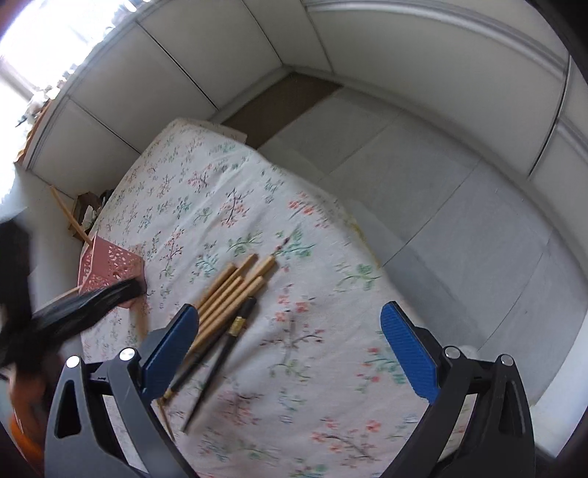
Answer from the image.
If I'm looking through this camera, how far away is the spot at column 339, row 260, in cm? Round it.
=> approx. 18 centimetres
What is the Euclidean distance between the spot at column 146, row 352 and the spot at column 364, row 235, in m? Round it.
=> approx. 0.51 metres
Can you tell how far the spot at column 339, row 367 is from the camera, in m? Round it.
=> approx. 0.15 metres
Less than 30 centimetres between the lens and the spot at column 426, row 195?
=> no
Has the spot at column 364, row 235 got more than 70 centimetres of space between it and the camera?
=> no
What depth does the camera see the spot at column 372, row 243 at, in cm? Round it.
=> approx. 50 centimetres
